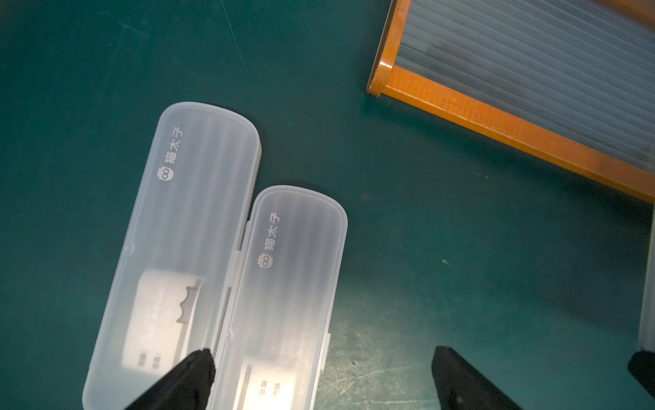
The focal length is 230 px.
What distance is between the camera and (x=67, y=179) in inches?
6.64

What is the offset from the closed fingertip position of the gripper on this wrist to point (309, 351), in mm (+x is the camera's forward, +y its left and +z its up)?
(71, 11, -40)

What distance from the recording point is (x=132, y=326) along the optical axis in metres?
0.155

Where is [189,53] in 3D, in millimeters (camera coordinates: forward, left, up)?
(186, 110, 124)

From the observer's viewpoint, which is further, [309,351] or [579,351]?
[579,351]

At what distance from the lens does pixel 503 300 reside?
199mm

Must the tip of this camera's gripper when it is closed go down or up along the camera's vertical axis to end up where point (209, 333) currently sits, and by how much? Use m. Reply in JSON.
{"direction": "down", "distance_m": 0.027}

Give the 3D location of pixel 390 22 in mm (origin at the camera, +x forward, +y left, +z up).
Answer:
(170, -49, 134)

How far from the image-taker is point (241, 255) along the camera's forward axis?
0.559 ft

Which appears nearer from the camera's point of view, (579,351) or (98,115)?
(98,115)

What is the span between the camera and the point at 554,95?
0.210 meters

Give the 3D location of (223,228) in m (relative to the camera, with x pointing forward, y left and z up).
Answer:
(0.170, 0.075, -0.008)

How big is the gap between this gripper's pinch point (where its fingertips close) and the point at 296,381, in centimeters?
9.2

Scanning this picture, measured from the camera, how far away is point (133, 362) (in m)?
0.153

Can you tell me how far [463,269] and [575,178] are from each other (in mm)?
144

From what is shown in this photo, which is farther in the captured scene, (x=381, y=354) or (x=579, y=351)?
(x=579, y=351)

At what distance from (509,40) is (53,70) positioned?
0.378 metres

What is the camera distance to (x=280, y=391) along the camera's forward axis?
0.161m

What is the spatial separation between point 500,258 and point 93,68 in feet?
1.190

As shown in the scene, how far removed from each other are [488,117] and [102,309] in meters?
0.330

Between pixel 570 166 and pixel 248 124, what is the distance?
0.897 ft

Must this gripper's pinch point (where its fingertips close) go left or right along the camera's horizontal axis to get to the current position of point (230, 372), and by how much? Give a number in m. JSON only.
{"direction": "left", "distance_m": 0.066}

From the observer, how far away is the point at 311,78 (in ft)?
0.642

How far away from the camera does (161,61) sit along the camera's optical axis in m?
0.183

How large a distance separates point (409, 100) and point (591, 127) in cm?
18.0
